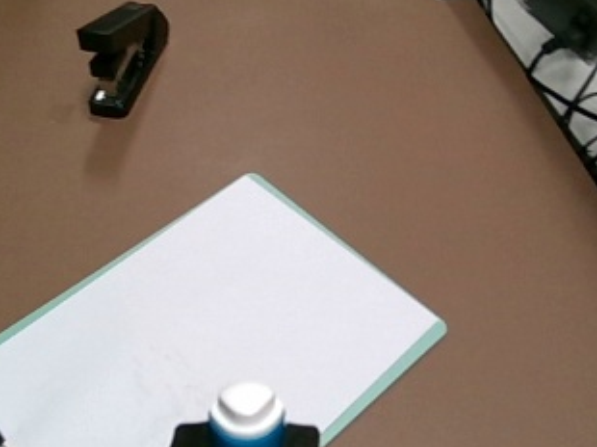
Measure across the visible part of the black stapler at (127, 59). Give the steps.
Real span: about 8.8 cm
Edge pixels: (119, 7), (134, 101)
Span in pixels = sqrt((134 - 119)^2 + (101 - 7)^2) = 95 px
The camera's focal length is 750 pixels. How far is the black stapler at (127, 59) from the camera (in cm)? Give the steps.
Distance = focal length * real span / span in pixels = 750 * 8.8 / 95 = 69.5 cm
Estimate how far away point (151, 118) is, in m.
0.70
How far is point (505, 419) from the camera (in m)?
0.50
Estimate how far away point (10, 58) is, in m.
0.77
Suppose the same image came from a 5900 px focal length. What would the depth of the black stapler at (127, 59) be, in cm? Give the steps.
Distance = focal length * real span / span in pixels = 5900 * 8.8 / 95 = 546.5 cm
